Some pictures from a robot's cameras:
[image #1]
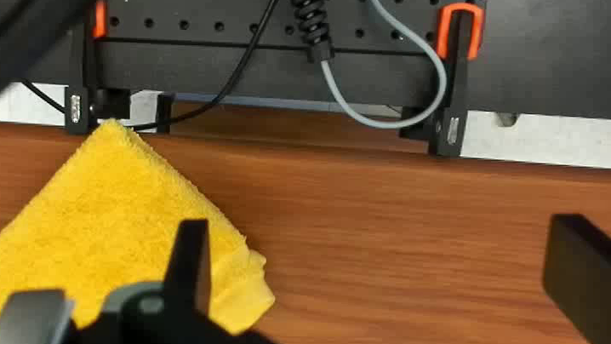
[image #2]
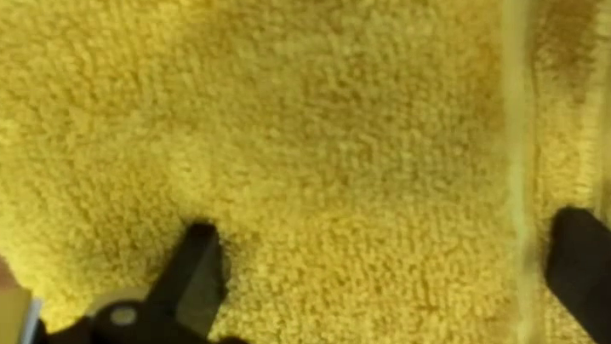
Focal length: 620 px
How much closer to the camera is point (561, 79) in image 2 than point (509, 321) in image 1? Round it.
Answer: 31cm
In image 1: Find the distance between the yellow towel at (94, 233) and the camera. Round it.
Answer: Around 41cm
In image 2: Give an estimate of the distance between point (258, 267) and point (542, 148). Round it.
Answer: Around 7cm
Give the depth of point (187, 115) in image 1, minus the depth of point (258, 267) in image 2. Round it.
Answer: 32cm
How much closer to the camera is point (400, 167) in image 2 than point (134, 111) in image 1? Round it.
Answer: 34cm
